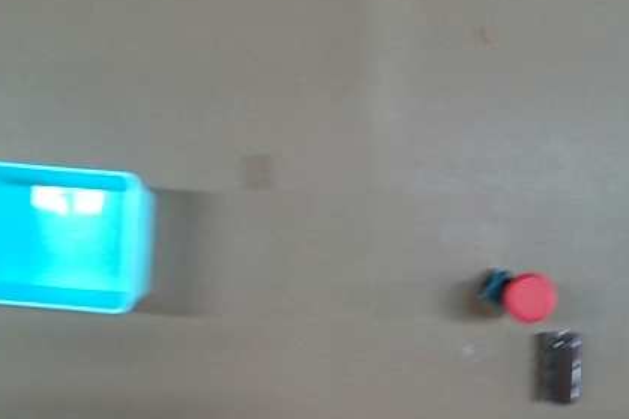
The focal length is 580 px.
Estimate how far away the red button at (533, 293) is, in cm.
44.4
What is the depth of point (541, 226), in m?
0.508
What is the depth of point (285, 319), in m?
0.514
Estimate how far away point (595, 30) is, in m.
0.493
